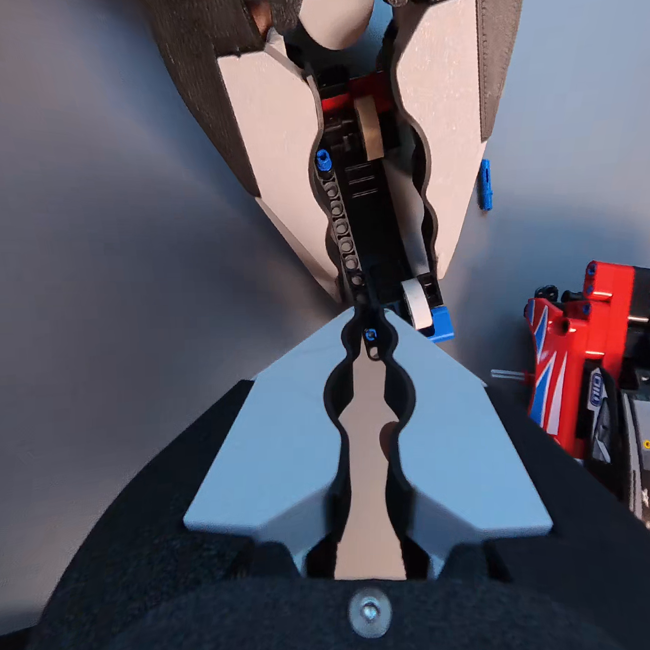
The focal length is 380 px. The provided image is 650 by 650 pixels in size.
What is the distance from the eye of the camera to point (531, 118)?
7.33 inches

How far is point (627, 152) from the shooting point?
0.183m

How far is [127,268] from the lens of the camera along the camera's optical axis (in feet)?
0.636

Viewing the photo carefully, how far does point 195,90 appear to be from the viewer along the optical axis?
0.119 metres

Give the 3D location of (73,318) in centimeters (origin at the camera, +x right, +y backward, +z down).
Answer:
(-11.3, -19.5, -0.2)

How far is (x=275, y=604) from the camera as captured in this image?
0.162 ft

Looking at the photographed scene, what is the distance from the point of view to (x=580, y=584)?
0.049m

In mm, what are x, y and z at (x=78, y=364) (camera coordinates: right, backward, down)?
(-112, -194, 20)

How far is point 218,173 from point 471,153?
11.9 centimetres

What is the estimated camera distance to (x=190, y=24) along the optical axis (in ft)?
0.358

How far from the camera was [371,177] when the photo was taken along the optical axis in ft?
0.596

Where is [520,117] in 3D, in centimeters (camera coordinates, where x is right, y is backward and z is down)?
(10.2, -18.6, -10.5)

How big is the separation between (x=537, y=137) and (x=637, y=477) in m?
0.165

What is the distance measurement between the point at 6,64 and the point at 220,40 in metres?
0.146

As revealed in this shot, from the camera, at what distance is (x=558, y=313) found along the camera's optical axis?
0.468 feet
